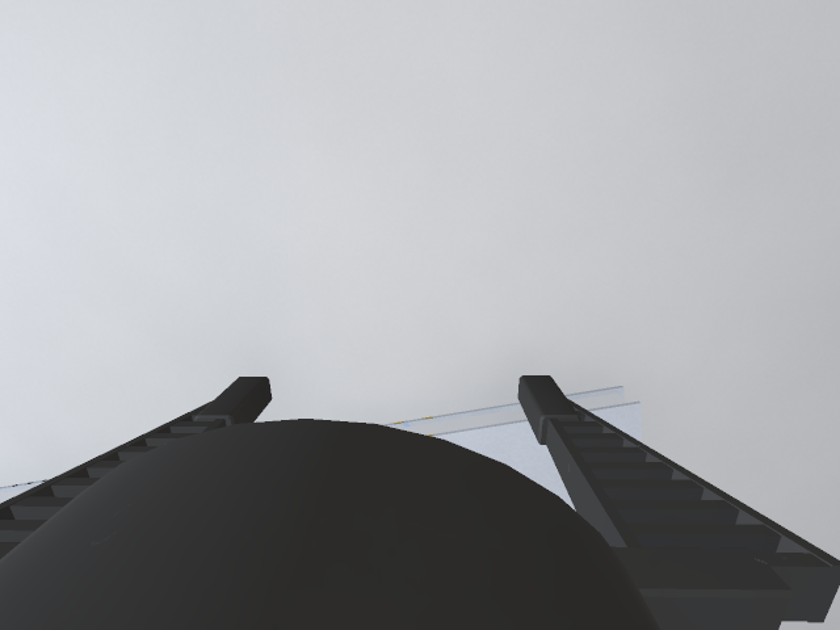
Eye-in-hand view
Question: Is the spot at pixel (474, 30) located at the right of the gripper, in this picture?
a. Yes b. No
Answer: a.

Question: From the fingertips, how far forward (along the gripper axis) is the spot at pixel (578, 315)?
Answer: 6mm.

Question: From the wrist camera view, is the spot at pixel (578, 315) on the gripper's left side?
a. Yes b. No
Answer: b.

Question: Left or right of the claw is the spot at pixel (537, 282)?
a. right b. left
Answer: a.

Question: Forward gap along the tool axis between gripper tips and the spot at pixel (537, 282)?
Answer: 6mm.

